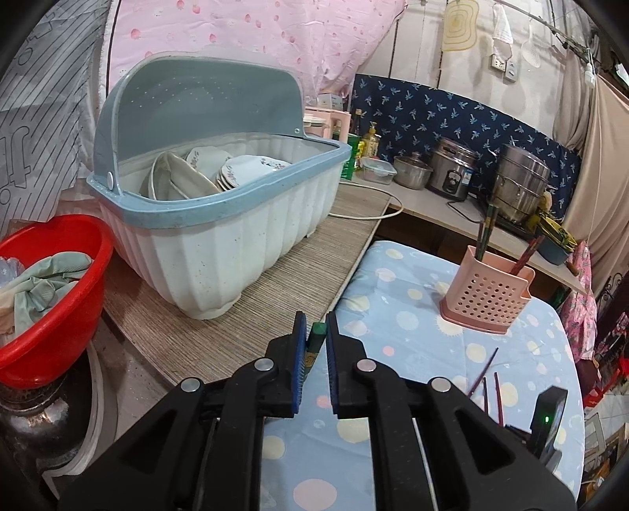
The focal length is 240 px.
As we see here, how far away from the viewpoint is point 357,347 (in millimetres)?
91

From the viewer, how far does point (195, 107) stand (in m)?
0.345

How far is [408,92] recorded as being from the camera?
1.019 metres

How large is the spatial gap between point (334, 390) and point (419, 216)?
810 millimetres

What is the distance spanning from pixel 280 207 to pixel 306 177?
5.0 cm

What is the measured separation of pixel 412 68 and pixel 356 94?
15.11 inches

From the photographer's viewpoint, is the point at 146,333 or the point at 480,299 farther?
the point at 480,299

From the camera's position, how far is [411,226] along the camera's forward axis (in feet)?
2.974

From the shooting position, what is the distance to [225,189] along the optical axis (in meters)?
0.392

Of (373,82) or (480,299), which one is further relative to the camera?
(373,82)

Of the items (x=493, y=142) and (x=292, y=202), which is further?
(x=493, y=142)

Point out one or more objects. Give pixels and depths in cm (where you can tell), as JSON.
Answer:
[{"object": "red basin", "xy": [47, 299]}, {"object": "wooden counter", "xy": [275, 295], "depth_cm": 35.0}, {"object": "blue patterned table", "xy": [413, 354], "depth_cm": 36.0}, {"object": "rice cooker", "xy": [452, 173], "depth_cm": 90.9}, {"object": "pink perforated utensil holder", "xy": [488, 295], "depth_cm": 37.1}, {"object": "green chopstick", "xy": [313, 345]}]

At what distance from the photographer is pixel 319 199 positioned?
0.382 meters

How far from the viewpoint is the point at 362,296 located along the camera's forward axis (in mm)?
462

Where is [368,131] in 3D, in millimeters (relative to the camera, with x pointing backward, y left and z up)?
(-1111, -274, 640)

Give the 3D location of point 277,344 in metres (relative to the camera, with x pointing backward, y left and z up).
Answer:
(-0.094, 0.015, -0.037)

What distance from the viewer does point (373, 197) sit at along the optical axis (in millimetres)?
740

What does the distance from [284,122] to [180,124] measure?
0.225 m
